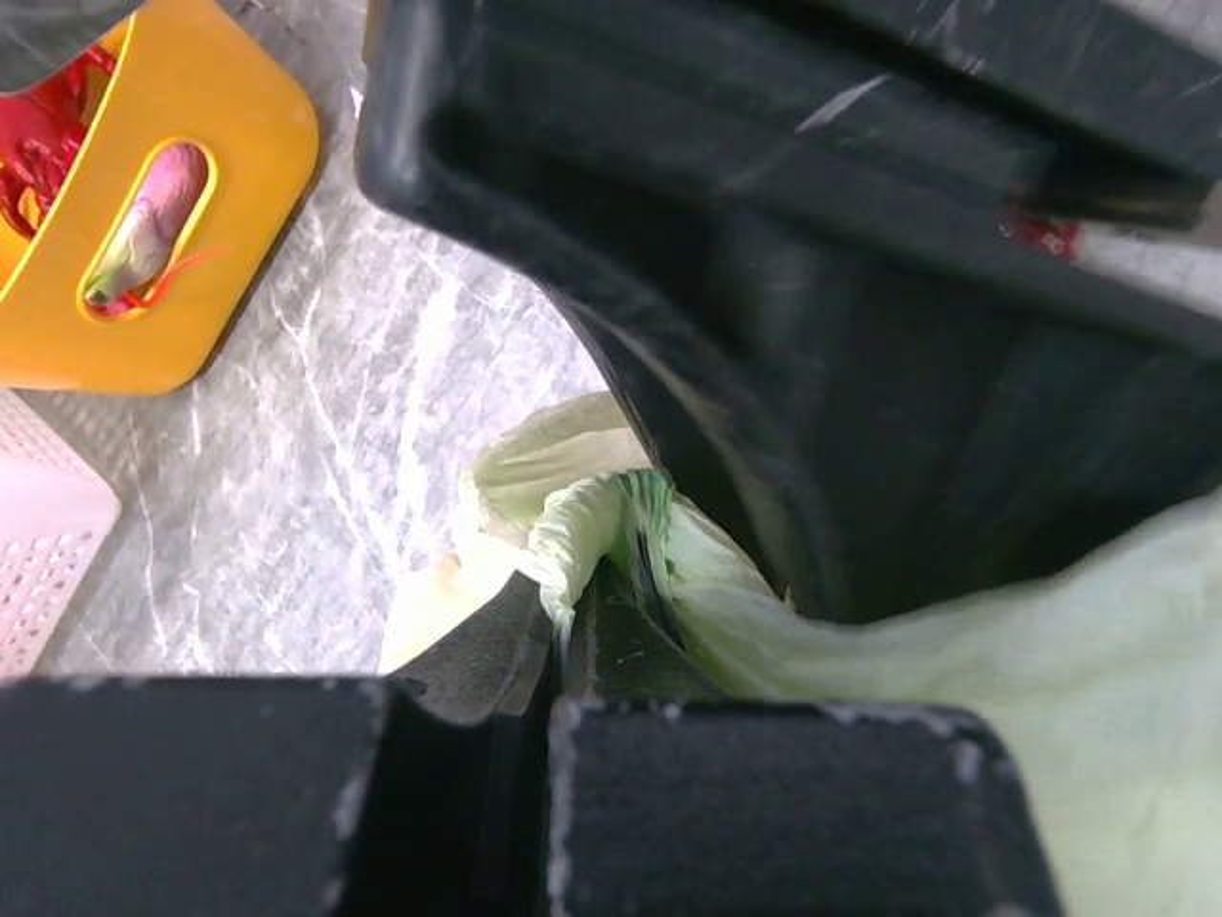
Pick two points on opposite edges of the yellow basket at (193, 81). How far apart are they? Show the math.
Real size: about 17.7 cm
Edges: (47, 389), (248, 37)
Apparent size = sqrt((248 - 47)^2 + (389 - 37)^2) = 405 px
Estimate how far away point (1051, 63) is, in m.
0.067
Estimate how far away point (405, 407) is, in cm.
35.0
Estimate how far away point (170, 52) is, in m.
0.277
